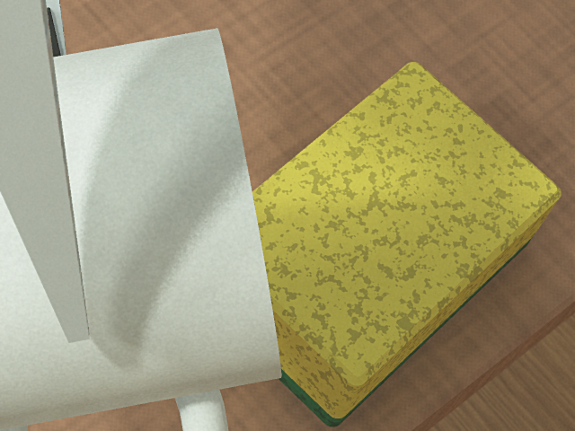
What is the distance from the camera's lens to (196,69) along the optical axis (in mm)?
346

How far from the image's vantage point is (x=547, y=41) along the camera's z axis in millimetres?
610

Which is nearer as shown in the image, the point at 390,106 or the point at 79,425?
the point at 79,425

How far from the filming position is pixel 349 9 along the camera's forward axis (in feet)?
1.968

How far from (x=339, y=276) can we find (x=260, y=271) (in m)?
0.171

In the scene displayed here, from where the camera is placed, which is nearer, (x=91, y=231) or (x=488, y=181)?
(x=91, y=231)

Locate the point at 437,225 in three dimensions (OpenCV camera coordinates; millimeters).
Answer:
(46, 3, 521)

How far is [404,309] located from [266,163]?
84mm

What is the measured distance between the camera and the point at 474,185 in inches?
20.91

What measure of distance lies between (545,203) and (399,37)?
9.7cm

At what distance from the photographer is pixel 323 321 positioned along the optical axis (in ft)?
1.632

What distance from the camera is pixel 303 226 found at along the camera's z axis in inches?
20.14

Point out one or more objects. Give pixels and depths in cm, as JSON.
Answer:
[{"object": "sponge", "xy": [388, 235], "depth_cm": 51.6}]

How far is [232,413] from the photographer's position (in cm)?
51.6

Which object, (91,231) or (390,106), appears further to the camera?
(390,106)

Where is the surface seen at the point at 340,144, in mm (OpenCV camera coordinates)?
(16, -22, 529)

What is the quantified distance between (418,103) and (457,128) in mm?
15

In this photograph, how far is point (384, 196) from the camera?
52.3 centimetres
